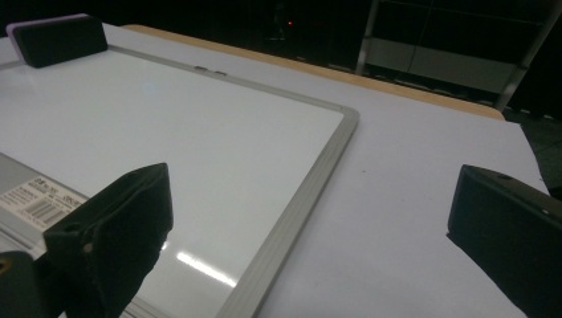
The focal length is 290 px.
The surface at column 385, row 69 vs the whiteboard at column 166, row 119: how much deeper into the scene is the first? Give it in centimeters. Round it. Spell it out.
One hundred thirty-eight centimetres.
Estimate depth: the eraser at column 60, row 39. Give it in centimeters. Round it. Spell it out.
Thirty-nine centimetres.
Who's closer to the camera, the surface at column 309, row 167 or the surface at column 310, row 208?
The surface at column 310, row 208.
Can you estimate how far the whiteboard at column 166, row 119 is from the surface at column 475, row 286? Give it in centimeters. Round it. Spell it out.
Thirty centimetres.
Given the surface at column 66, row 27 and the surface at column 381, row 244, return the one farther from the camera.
The surface at column 66, row 27.
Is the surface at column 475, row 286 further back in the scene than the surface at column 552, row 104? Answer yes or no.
No.
